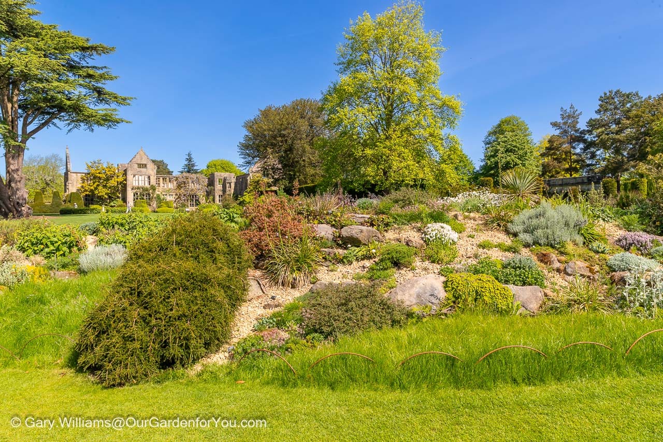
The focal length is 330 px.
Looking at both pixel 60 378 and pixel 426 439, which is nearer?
pixel 426 439

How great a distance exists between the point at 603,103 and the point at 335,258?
39.2 metres

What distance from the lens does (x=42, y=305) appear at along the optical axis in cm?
549

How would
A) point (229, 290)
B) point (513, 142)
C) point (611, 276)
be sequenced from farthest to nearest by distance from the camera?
1. point (513, 142)
2. point (611, 276)
3. point (229, 290)

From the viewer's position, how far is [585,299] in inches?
190

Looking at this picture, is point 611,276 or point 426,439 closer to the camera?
point 426,439

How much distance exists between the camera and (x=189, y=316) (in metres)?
3.79

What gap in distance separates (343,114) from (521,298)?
11.3 m

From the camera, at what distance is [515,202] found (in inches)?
352

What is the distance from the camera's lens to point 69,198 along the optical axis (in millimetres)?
36562

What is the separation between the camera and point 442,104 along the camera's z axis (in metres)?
15.2

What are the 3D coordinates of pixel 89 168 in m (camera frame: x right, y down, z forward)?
(-26.04, -5.64, 36.09)

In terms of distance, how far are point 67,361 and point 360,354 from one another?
148 inches

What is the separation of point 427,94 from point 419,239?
10.2 metres

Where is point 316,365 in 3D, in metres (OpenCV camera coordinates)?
(-0.16, 1.52, 3.54)

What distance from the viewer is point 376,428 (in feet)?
9.09

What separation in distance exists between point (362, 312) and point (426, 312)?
3.20 feet

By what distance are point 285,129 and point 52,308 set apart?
2308 cm

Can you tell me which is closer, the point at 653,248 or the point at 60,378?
the point at 60,378

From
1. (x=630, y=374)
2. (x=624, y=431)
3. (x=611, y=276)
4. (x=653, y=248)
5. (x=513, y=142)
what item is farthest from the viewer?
(x=513, y=142)

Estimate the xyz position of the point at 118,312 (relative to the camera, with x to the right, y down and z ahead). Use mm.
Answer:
(-2315, 990, 3637)

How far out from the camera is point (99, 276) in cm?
644

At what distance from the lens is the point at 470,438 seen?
2596 millimetres
